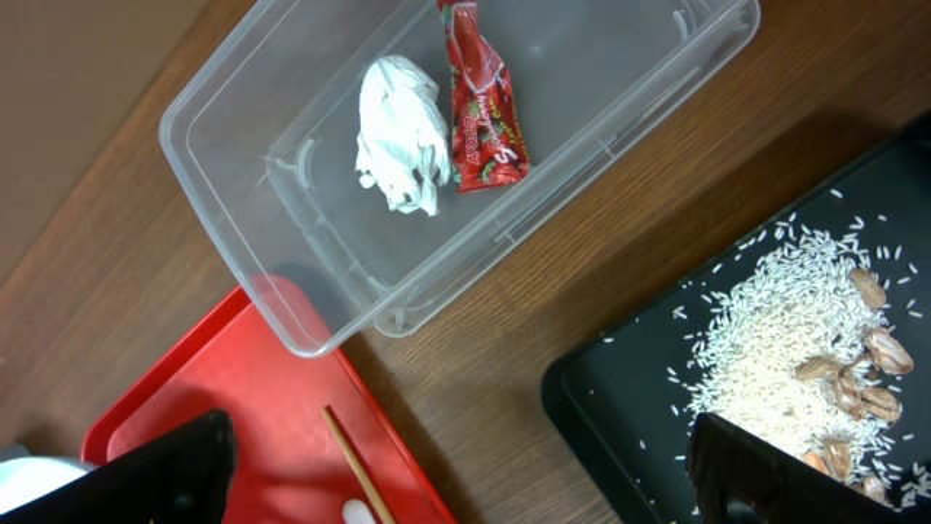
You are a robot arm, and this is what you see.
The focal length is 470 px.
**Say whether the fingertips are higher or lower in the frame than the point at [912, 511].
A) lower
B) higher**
B

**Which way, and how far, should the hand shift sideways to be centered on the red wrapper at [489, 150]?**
Right: 1.6 centimeters

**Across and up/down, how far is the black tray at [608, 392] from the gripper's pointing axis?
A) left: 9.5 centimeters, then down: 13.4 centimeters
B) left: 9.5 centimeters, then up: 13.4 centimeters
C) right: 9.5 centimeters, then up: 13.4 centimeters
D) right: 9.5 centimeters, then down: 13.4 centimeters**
D

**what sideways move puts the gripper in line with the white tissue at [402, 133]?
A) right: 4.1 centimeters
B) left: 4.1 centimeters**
B

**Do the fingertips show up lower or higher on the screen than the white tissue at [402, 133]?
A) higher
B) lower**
B

